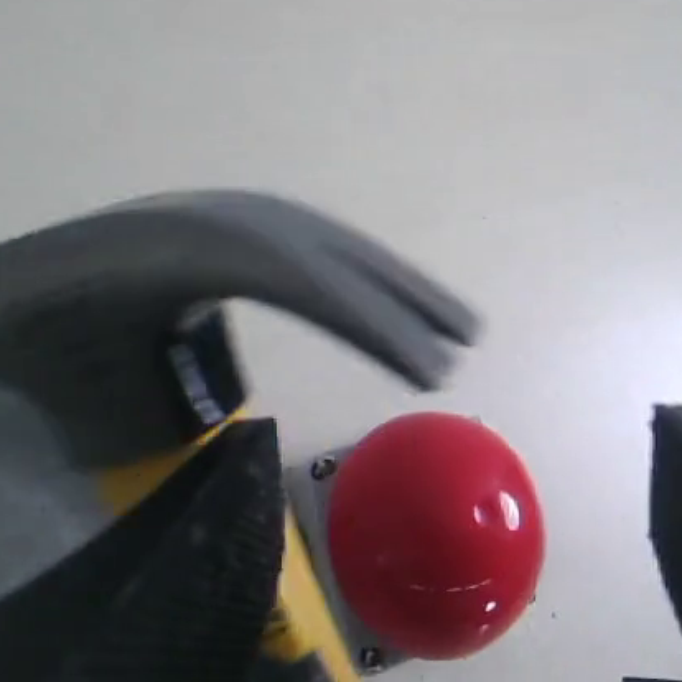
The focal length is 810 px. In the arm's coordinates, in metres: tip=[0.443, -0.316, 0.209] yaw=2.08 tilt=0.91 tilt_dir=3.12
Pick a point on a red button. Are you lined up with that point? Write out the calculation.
Red button: at (435, 526)
Going straight down, the gripper lands at: (112, 544)
Offset right in the picture: about 0.095 m
Offset up in the picture: about 0.006 m
Picture right, in the arm's axes = (cos(yaw), sin(yaw)) = (cos(2.08), sin(2.08)) = (-0.487, 0.873)
Picture up, in the arm's axes = (-sin(yaw), cos(yaw)) = (-0.873, -0.487)
Move = offset right * picture right + offset up * picture up = 0.095 * (-0.487, 0.873) + 0.006 * (-0.873, -0.487) = (-0.052, 0.080) m
Target = tip + move = (0.443, -0.316) + (-0.052, 0.080) = (0.391, -0.236) m
Length of the move = sqrt((-0.052)^2 + 0.080^2) = 0.095 m
Lined up (within 0.02 m)? 0.095 >= 0.02, so no
